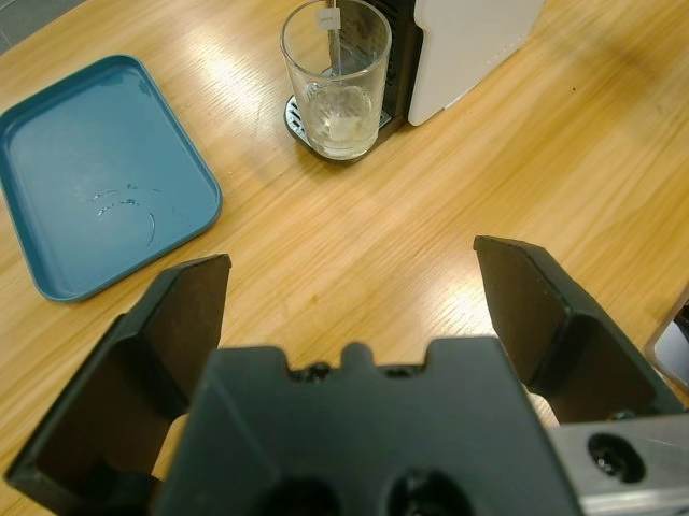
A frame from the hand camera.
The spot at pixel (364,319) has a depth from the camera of 26 centimetres.
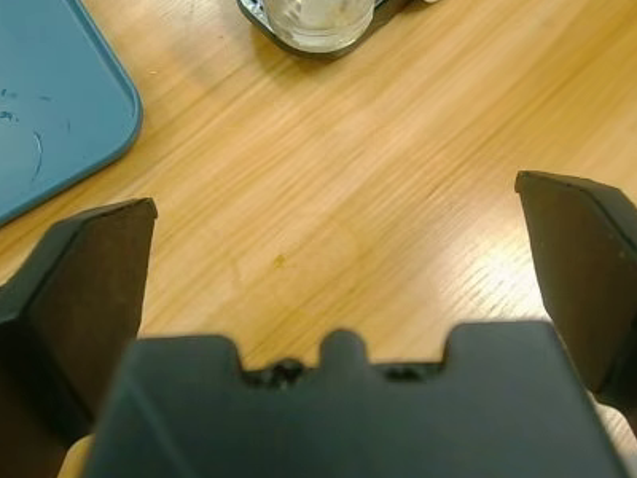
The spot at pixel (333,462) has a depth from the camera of 5 centimetres.
